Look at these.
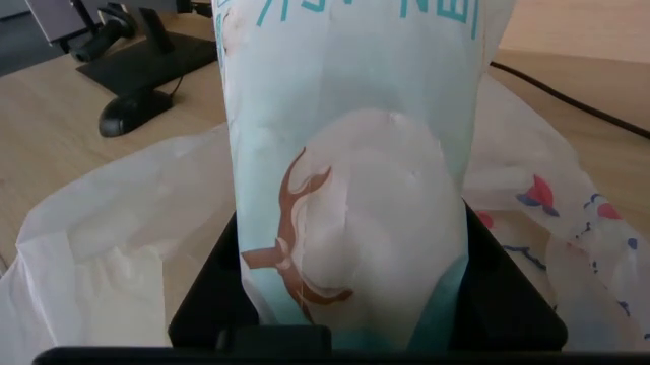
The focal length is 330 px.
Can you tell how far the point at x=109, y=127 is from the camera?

Close to 40.8 centimetres.

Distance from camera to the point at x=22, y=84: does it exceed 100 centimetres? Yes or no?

no

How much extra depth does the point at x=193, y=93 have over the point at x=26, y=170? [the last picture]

12.1 centimetres, approximately.

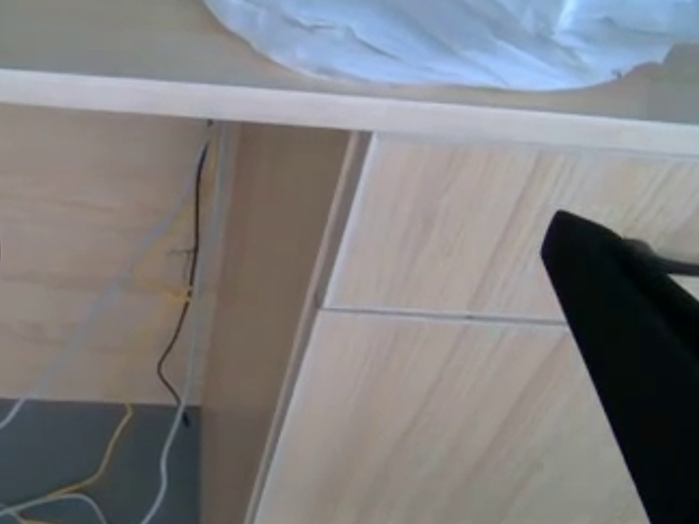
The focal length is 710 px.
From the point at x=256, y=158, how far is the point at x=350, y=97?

I get 36.2 centimetres.

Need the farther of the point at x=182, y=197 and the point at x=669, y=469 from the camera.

The point at x=182, y=197.

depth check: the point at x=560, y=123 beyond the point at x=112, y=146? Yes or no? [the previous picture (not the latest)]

no

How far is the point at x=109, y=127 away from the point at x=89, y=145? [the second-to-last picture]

That's roughly 3.3 centimetres.

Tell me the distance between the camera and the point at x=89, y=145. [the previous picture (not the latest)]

Roughly 40.7 centimetres.

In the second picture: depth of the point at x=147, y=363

Looks like 113.2 centimetres.

